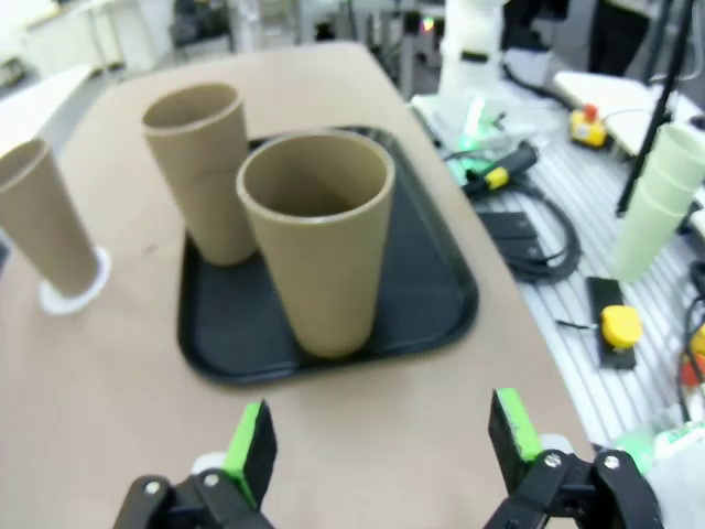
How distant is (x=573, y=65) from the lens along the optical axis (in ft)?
9.216

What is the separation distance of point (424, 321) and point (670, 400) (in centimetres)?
40.2

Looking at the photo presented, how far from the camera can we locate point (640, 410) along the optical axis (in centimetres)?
40.4

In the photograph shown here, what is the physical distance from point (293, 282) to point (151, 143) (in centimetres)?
15.5

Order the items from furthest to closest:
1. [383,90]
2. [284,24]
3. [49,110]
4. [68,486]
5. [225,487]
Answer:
[284,24] > [49,110] > [383,90] > [68,486] > [225,487]

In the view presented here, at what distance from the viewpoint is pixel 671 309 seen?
0.503 meters

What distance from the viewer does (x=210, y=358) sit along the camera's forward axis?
312 millimetres

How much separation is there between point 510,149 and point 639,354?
18.31 inches

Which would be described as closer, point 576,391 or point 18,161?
point 18,161

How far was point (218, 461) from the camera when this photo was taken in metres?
0.099

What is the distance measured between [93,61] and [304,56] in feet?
11.810

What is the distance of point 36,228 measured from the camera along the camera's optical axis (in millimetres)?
273

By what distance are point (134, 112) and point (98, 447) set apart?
592mm

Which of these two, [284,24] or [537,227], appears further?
[284,24]

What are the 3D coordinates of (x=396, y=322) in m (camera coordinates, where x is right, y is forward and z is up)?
(0.034, 0.333, -0.044)

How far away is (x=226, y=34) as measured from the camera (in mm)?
2505

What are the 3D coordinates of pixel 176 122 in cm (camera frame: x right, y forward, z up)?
(-15.4, 30.9, 12.7)

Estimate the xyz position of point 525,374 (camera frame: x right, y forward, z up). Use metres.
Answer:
(0.139, 0.299, -0.085)

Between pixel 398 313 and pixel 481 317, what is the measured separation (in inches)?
2.91

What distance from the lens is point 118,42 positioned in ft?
9.135

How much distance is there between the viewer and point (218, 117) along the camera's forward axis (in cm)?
25.8

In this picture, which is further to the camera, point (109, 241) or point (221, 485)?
point (109, 241)

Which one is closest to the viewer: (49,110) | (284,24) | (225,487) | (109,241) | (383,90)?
(225,487)
